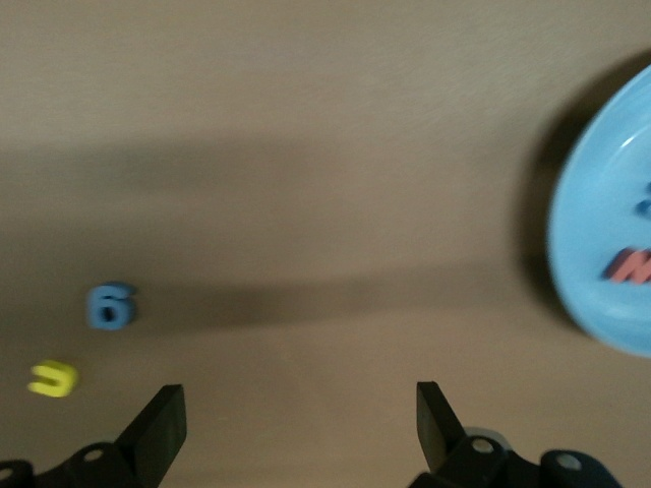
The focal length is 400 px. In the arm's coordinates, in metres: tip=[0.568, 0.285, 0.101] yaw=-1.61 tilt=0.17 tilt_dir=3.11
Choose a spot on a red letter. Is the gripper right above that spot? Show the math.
Red letter: pixel (633, 267)
Spot straight below the gripper: (309, 289)
Error right in the picture ≈ 0.213 m
Error up in the picture ≈ 0.015 m
Picture right, in the arm's axes = (cos(yaw), sin(yaw)) = (cos(-1.61), sin(-1.61)) = (-0.039, -0.999)
Picture up, in the arm's axes = (-sin(yaw), cos(yaw)) = (0.999, -0.039)
Move = error right × picture right + error up × picture up = 0.213 × (-0.039, -0.999) + 0.015 × (0.999, -0.039) = (0.007, -0.213) m
Goal = tip + move = (0.568, 0.285) + (0.007, -0.213) = (0.575, 0.072) m
Length of the move = √(0.007² + (-0.213)²) = 0.213 m
Lined up (within 0.02 m)? 0.213 ≥ 0.02, so no
